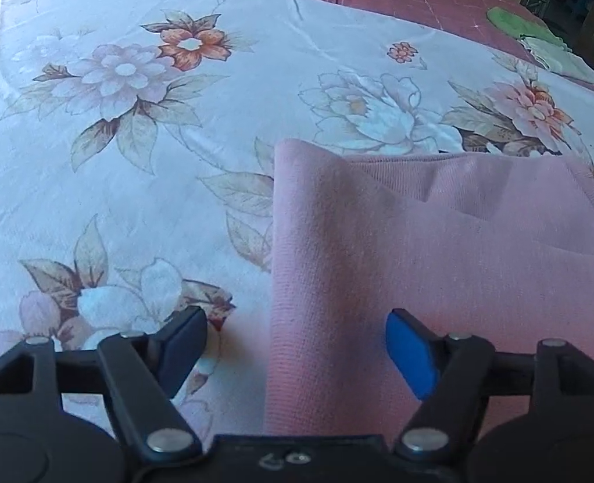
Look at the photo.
> i need the depth for the surface at <92, 298>
A: 3.2 inches
B: 21.4 inches
C: 11.4 inches
D: 6.0 inches
D
> For this image, determine the depth of the surface at <362, 426>.
A: 25.4 inches
B: 9.0 inches
C: 15.1 inches
D: 5.4 inches
D
> i need the depth for the surface at <87, 322>
A: 11.7 inches
B: 5.8 inches
C: 23.5 inches
B
> Given 10 inches, is the surface at <268, 151> nearer the camera than that?
A: Yes
B: No
A
> Tell me the distance between the surface at <87, 322> and the surface at <125, 259>.
A: 6.0 inches
B: 1.3 inches
C: 0.6 inches
D: 2.7 inches
B
> What's the 3D distance the surface at <420, 94> to the surface at <92, 298>?
A: 9.8 inches
B: 4.7 inches
A
> What's the range from the camera to the surface at <125, 259>?
A: 11.9 inches
B: 3.6 inches
C: 6.6 inches
D: 21.6 inches
C
